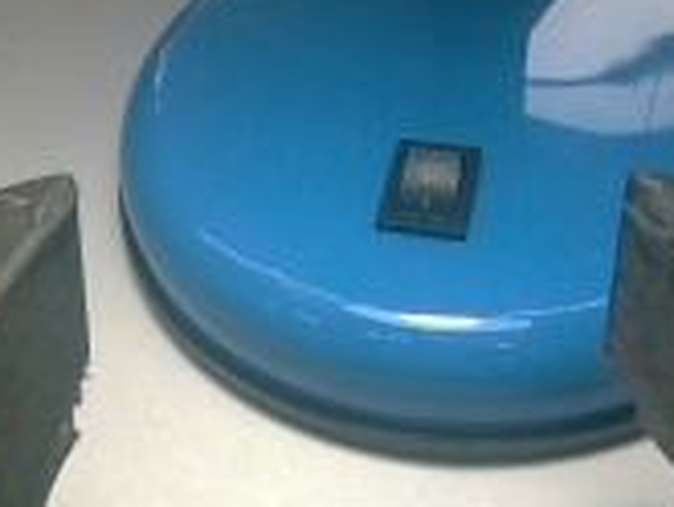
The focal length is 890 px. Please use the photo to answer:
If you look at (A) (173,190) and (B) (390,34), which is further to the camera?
(B) (390,34)

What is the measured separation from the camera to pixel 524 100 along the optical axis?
0.555ft

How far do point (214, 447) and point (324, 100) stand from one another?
0.226ft

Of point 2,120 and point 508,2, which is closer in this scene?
point 508,2

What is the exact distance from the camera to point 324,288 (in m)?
0.147

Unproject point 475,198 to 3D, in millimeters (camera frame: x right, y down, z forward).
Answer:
(24, -10, 155)

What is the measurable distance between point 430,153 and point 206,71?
0.053 meters

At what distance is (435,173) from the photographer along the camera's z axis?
15.6cm

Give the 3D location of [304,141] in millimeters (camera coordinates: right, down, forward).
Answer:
(-6, -21, 167)

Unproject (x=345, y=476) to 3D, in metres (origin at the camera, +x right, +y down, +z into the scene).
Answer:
(0.001, 0.037, 0.150)

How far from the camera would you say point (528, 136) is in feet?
0.535

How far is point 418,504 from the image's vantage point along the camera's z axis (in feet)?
0.479

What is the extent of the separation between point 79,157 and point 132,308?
4.8 centimetres

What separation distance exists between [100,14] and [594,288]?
162 millimetres

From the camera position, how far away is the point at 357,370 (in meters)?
0.145

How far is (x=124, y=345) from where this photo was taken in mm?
169

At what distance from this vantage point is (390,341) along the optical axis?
0.143 m

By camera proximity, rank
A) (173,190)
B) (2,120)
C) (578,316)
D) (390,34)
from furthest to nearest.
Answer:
(2,120)
(390,34)
(173,190)
(578,316)

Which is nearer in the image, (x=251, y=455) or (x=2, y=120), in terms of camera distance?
(x=251, y=455)

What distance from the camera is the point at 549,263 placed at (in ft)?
0.479

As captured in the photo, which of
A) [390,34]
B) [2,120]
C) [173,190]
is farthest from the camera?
[2,120]

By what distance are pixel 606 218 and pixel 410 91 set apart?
45 mm

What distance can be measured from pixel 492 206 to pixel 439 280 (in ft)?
0.059
